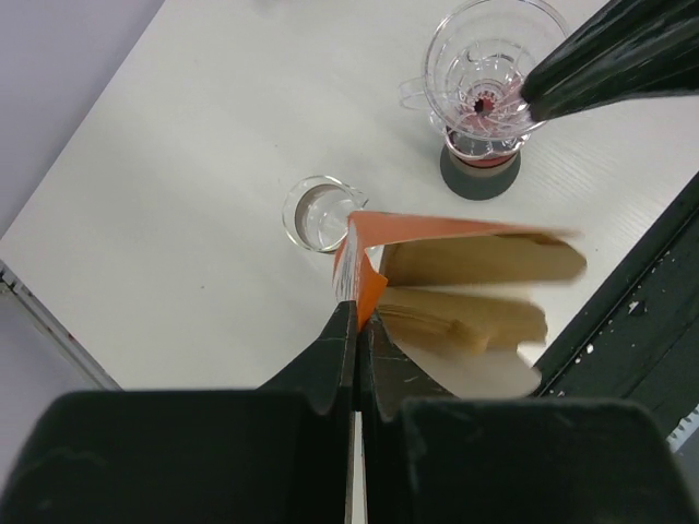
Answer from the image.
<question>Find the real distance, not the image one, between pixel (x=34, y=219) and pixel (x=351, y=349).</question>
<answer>roughly 29.2 inches</answer>
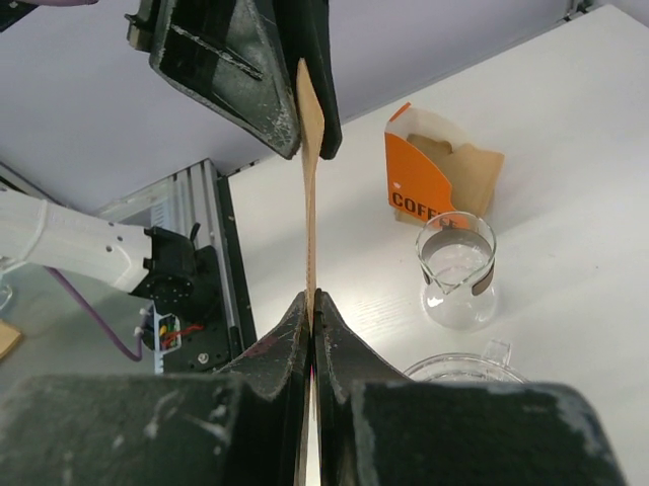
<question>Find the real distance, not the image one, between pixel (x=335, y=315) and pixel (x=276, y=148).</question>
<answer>roughly 3.4 inches</answer>
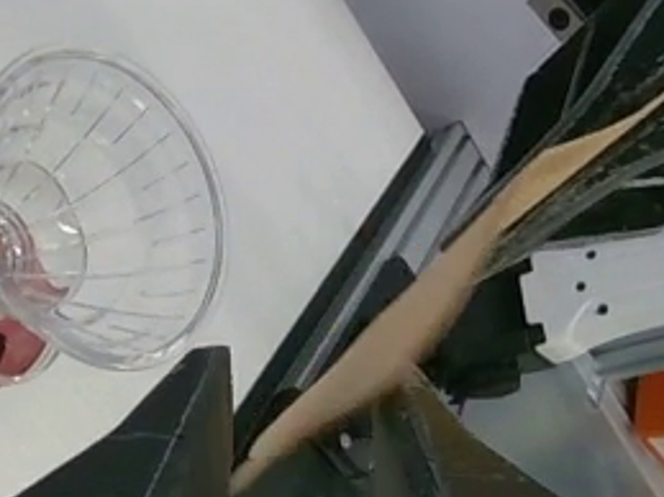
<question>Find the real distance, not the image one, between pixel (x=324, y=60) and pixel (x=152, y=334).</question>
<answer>roughly 20.9 inches</answer>
